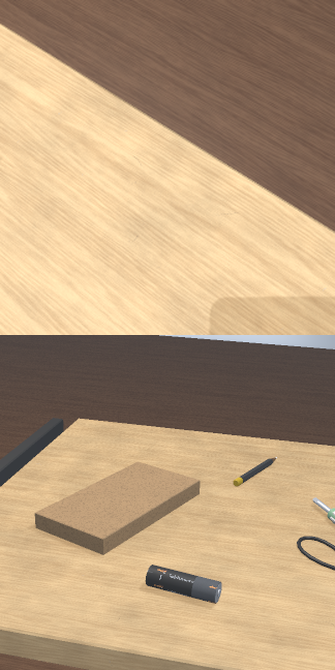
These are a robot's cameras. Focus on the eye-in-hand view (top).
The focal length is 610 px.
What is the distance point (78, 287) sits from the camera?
38.3cm

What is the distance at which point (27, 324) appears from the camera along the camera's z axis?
0.375 metres

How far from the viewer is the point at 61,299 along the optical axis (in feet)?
1.248

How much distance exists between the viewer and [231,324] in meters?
0.368

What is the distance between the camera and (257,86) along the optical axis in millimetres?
1326
